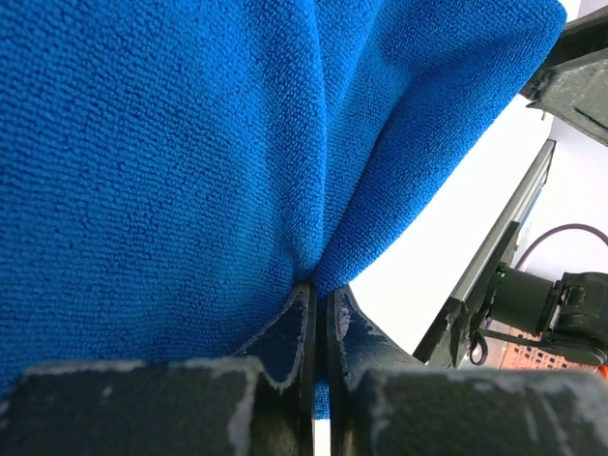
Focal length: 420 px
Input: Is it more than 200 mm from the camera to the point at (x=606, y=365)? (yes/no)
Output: Yes.
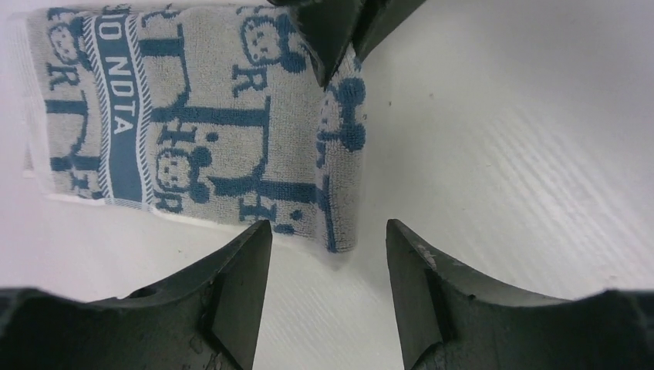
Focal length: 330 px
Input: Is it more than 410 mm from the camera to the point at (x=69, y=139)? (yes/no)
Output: No.
